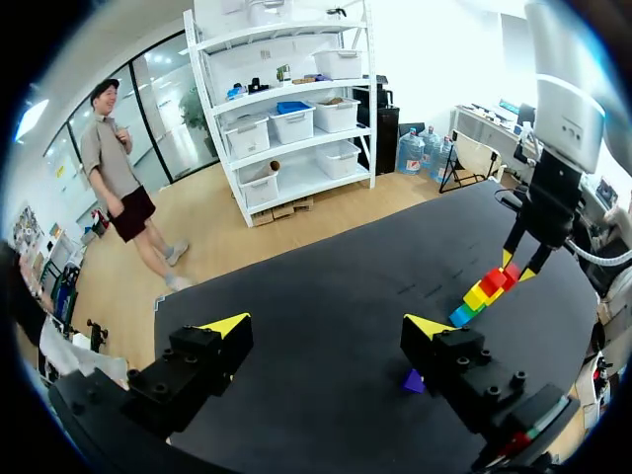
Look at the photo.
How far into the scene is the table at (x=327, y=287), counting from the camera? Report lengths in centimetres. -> Its depth is about 37.8 cm.
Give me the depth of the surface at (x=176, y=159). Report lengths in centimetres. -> Roughly 226.6 cm from the viewpoint.
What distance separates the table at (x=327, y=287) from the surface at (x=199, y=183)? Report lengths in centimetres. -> 263.5 cm
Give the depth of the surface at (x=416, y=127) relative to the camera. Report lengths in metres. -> Approximately 1.900 m.
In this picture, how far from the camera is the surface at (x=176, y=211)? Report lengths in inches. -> The surface at (x=176, y=211) sits about 75.1 in away.
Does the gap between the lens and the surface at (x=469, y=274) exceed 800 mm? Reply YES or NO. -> NO
